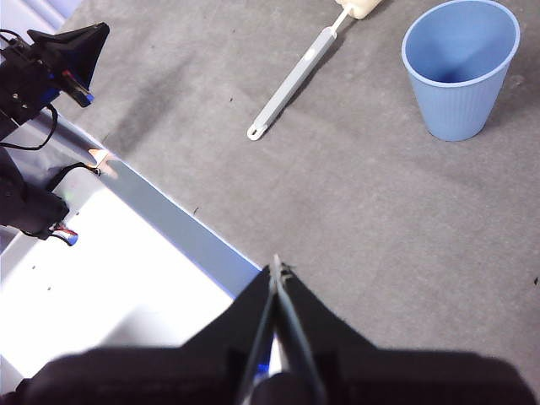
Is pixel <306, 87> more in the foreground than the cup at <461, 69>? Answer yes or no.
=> no
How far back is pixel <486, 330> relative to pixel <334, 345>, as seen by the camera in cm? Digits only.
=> 22.9
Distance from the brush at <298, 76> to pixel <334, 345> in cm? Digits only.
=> 42.4
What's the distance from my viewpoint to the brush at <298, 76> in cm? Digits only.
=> 46.3
